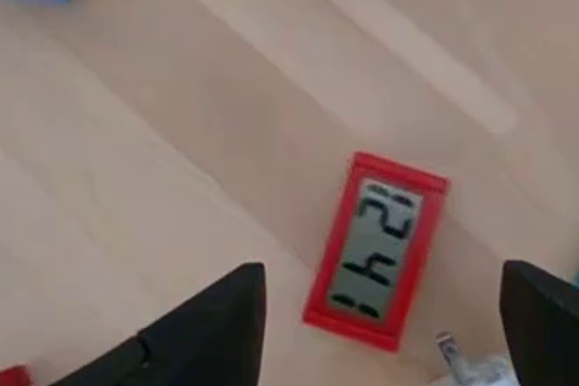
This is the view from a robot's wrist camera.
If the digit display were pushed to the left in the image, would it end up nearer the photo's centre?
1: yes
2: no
1
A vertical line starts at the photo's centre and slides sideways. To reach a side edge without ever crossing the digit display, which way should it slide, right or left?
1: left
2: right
1
